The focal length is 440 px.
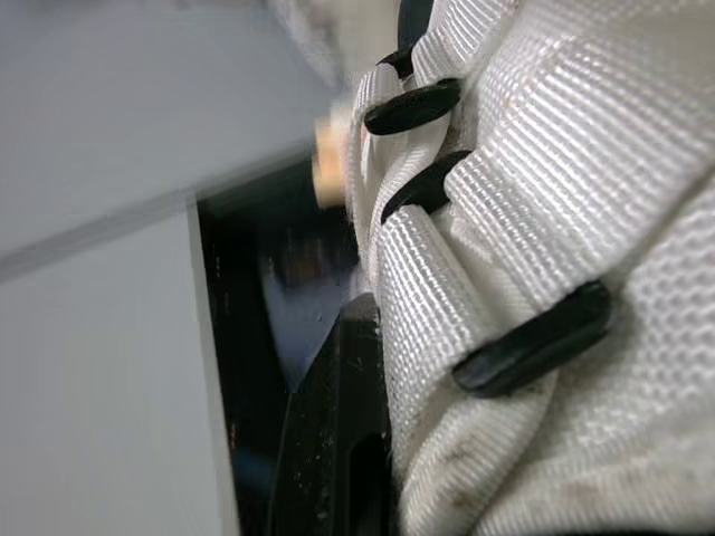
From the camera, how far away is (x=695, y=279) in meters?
0.051

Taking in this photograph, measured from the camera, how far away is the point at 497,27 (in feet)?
0.232

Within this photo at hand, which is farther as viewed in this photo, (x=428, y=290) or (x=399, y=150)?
(x=399, y=150)

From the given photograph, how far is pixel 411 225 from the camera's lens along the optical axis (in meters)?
0.064

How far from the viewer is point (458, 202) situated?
6.4 centimetres

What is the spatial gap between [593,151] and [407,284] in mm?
30

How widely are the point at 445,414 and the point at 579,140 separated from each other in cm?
4.0

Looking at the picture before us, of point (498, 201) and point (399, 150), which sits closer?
point (498, 201)

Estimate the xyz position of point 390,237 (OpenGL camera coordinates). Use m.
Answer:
(0.005, 0.005, -0.066)

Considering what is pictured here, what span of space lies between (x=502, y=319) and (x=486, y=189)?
0.018 meters

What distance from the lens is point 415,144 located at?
82mm

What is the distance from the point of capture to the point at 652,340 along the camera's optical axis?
5.4cm

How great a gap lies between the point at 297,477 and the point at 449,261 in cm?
3.7

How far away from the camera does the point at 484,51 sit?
7.4 cm

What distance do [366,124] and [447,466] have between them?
0.056m

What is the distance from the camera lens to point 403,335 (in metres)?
0.061

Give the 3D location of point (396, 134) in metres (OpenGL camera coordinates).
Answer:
(0.007, 0.025, -0.081)

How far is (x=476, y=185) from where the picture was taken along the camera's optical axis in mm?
62

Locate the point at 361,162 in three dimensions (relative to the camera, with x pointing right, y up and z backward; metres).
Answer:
(0.000, 0.021, -0.086)
